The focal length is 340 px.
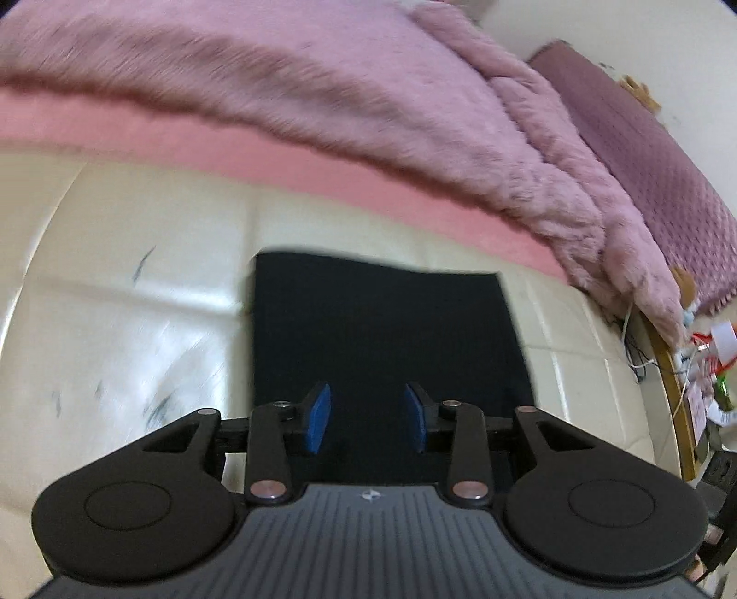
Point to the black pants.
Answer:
[382,332]

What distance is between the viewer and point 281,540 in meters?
0.047

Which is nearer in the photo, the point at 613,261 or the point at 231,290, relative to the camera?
the point at 231,290

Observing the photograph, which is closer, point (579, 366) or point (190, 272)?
point (190, 272)

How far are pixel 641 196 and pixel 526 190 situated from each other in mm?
1212

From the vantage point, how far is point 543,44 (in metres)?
1.648

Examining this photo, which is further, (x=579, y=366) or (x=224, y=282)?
(x=579, y=366)

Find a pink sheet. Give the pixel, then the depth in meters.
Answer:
[285, 166], 0.361 meters

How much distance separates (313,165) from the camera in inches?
14.82

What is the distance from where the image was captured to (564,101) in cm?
150.8

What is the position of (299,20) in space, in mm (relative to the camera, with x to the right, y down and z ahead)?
(-132, -550, 474)

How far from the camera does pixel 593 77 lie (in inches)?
53.42

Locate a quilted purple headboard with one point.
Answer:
(658, 161)

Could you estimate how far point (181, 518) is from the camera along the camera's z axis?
4.7 centimetres

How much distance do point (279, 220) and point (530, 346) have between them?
13.58 inches

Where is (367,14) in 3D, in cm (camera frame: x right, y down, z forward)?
(-0.6, -99.1, 84.1)

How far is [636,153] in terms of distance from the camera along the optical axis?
3.797 feet

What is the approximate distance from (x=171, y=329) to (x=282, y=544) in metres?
0.224

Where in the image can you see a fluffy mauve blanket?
[368, 92]

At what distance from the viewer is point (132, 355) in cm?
20.1

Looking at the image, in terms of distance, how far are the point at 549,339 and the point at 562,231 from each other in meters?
0.245
